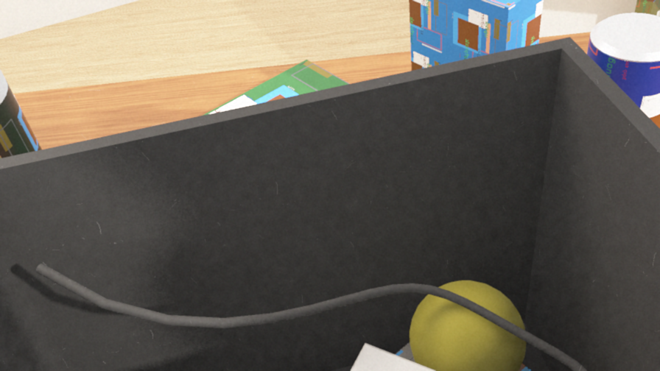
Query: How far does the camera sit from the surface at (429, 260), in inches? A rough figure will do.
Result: 16 inches.
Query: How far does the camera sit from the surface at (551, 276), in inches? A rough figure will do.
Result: 15 inches.
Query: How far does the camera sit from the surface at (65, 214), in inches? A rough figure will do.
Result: 13 inches.
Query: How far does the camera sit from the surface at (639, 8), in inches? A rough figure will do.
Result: 63 inches.
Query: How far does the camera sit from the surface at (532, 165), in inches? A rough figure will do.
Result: 14 inches.
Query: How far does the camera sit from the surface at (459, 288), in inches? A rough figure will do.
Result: 13 inches.
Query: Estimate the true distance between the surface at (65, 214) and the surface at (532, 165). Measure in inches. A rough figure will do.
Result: 10 inches.
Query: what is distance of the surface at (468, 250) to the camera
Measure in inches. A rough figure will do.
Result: 16 inches.
